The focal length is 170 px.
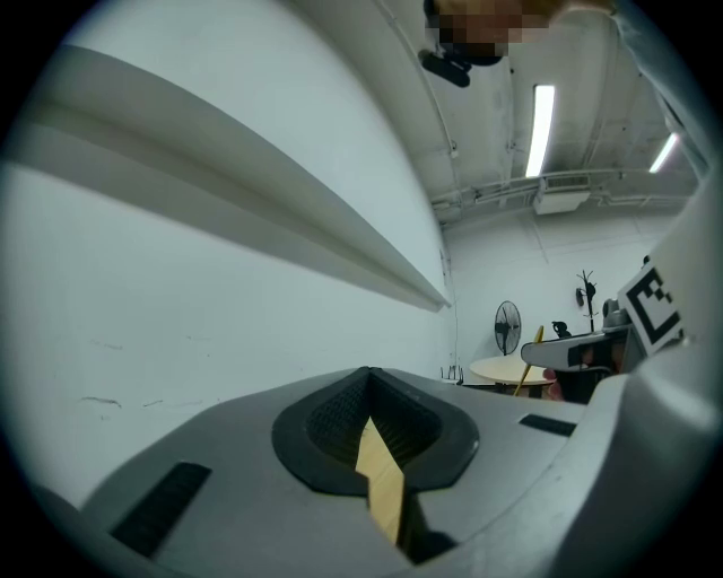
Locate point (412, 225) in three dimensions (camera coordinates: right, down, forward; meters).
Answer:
(0.326, -0.410, 1.043)

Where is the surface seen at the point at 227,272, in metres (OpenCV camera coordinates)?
(-0.291, -0.034, 0.312)

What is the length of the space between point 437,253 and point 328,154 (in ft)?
6.104

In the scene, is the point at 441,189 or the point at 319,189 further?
the point at 441,189

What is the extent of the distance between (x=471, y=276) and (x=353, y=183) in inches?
118.24

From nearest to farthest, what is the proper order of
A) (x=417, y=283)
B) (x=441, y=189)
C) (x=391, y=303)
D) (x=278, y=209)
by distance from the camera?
(x=278, y=209) → (x=391, y=303) → (x=417, y=283) → (x=441, y=189)

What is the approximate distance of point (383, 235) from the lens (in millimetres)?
602

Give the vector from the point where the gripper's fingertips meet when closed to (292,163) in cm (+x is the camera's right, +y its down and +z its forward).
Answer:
(-15.3, -31.2, 18.0)

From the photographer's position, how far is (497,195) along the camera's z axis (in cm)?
218.3

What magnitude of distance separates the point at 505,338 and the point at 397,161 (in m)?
2.723

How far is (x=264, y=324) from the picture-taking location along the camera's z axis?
375mm

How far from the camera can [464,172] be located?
190.3 centimetres

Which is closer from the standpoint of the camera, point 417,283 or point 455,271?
point 417,283

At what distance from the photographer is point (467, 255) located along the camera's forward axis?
287.7 cm

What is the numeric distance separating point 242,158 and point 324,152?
7.92 inches

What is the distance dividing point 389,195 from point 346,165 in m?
0.337

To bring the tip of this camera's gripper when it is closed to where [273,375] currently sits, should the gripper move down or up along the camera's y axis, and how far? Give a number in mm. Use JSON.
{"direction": "down", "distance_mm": 164}

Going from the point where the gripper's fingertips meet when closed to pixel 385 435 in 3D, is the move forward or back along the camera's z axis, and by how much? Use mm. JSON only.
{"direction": "back", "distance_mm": 26}

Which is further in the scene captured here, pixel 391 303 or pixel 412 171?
pixel 412 171

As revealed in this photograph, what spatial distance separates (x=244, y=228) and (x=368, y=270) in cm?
56.9

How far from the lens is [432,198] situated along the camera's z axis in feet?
8.068

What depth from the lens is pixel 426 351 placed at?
152.9 cm

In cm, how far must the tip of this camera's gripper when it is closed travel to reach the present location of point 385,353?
82.2

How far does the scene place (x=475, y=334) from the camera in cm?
244.2

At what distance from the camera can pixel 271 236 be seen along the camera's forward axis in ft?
1.349

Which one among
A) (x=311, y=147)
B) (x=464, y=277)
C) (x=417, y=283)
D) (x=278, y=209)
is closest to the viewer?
(x=311, y=147)

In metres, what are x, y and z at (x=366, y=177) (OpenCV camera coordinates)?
(0.015, -0.400, 0.552)
